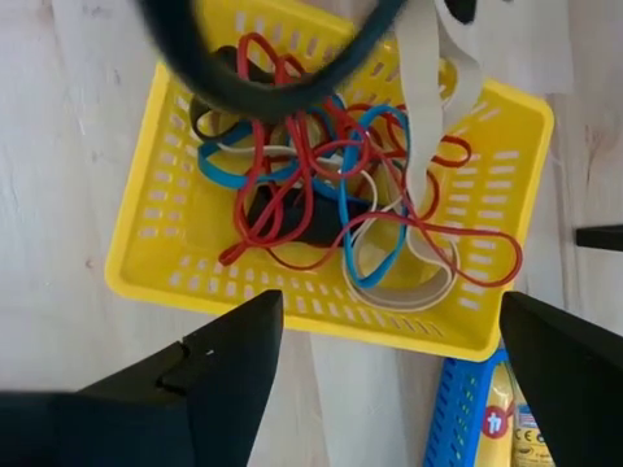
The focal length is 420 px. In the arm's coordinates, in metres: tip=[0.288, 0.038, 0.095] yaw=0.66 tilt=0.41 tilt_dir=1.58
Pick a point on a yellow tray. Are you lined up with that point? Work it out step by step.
Yellow tray: at (171, 280)
Going straight down, the gripper lands at: (321, 265)
Error right in the image ≈ -0.063 m
Error up in the image ≈ 0.000 m
Image right, in the arm's axes = (cos(yaw), sin(yaw)) = (cos(0.66), sin(0.66)) = (0.790, 0.613)
Image up, in the arm's axes = (-sin(yaw), cos(yaw)) = (-0.613, 0.790)
Move = error right · image right + error up · image up = -0.063 · (0.790, 0.613) + 0.000 · (-0.613, 0.790) = (-0.050, -0.039) m
Goal = tip + move = (0.288, 0.038) + (-0.050, -0.039) = (0.238, -0.001) m
Distance to move = √((-0.050)² + (-0.039)²) = 0.063 m
Lined up (within 0.02 m)? 0.063 ≥ 0.02, so no
